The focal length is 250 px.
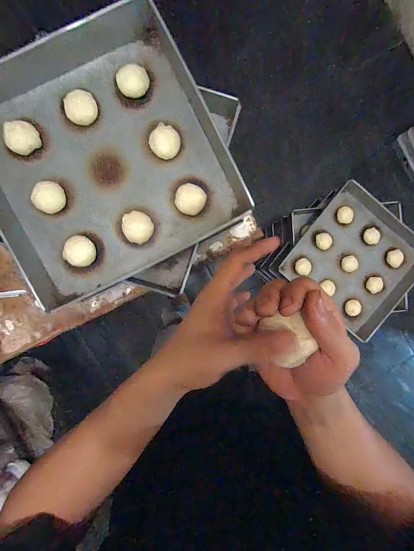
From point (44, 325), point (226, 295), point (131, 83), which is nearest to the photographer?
point (226, 295)

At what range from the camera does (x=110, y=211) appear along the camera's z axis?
0.496m

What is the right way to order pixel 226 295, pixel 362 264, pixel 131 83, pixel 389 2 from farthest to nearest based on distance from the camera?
pixel 389 2 → pixel 362 264 → pixel 131 83 → pixel 226 295

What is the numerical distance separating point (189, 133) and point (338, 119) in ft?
5.130

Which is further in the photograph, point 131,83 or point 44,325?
point 44,325

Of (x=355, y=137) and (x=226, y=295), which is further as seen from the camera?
(x=355, y=137)

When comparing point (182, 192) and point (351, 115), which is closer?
point (182, 192)

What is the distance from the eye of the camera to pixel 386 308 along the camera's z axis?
0.911m

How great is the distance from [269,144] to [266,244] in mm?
1555

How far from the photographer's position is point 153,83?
47.6cm

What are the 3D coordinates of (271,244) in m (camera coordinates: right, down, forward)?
(0.067, -0.032, 0.257)

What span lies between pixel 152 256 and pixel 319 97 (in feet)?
5.558

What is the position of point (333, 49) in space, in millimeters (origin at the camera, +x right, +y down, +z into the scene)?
(724, -1299, 1437)

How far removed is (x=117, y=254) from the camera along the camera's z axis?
1.631 feet

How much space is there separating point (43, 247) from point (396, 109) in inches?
77.74

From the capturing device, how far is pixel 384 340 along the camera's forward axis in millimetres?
1524

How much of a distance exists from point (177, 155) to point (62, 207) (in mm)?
243

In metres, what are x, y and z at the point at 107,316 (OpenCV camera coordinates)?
(-0.250, 0.103, 0.629)

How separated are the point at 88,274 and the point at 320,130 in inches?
69.15

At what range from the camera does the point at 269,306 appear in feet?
0.572

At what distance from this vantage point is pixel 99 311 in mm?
625

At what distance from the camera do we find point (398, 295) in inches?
35.76

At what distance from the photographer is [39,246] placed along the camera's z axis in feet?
1.602
